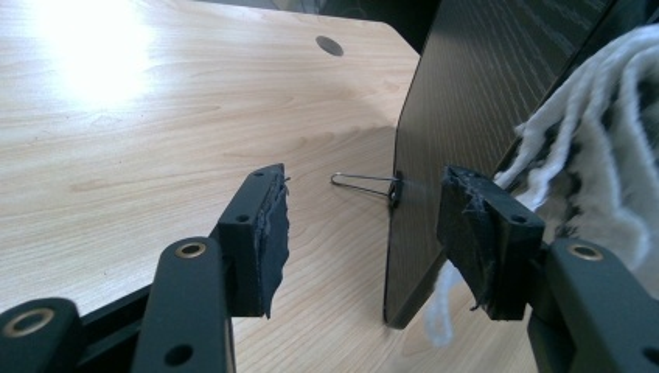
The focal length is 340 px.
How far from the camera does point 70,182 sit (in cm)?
23.1

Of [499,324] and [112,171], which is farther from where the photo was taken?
[499,324]

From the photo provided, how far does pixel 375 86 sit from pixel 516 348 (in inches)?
15.14

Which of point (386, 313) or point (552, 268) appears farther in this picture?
point (386, 313)

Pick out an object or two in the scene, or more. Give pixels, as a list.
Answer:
- cloth (591, 117)
- wire binder clip (361, 185)

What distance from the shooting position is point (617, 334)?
0.160 ft

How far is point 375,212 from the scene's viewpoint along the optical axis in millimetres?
354

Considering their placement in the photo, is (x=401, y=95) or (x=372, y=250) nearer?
(x=372, y=250)

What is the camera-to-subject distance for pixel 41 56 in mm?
279

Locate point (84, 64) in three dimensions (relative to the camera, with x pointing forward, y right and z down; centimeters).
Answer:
(29.5, -21.6, -10.8)

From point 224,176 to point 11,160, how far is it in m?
0.139

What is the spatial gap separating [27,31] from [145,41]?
92mm

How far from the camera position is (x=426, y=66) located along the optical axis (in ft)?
1.264

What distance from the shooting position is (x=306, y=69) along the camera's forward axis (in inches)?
18.08

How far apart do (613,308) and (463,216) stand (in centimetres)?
3.8

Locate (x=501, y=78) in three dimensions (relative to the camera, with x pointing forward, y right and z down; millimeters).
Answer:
(187, 96, -60)

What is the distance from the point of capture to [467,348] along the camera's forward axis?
11.98 inches

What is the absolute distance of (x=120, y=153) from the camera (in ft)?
0.857
